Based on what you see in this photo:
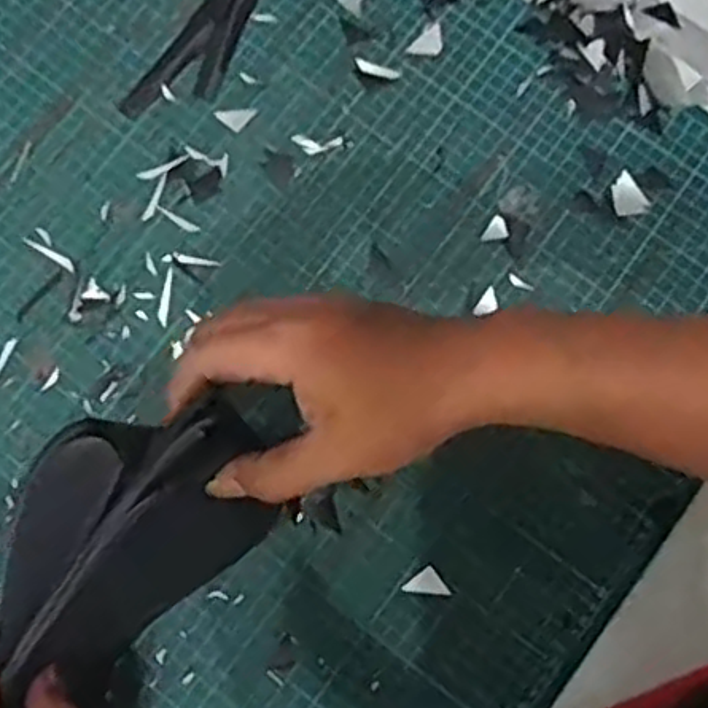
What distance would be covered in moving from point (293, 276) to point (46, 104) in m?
0.199

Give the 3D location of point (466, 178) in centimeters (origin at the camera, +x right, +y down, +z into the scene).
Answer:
(7.2, -11.2, 59.2)

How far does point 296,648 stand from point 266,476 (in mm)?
191

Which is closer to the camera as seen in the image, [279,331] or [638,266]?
[279,331]

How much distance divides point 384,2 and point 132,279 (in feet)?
0.813

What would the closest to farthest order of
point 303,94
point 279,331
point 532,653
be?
point 279,331
point 532,653
point 303,94

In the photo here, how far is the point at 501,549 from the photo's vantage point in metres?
0.550

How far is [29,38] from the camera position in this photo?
604 mm

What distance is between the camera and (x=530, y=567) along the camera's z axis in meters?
0.548

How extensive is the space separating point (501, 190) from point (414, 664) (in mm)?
294

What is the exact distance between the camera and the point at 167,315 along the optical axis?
1.871 ft

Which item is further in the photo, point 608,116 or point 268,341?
point 608,116

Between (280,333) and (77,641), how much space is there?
0.273 metres

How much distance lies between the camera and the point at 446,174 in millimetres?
593

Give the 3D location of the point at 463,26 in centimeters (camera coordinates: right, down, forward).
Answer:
(7.2, -21.6, 61.0)

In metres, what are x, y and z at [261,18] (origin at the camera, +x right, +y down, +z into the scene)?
(-0.061, -0.222, 0.609)

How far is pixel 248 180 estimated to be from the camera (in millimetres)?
585

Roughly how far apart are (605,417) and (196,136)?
34.5 centimetres

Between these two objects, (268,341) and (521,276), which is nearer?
(268,341)

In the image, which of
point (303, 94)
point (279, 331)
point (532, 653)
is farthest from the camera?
point (303, 94)

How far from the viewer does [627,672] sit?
53.9 centimetres

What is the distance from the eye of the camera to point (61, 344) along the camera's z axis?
568 mm

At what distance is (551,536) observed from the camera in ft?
1.803
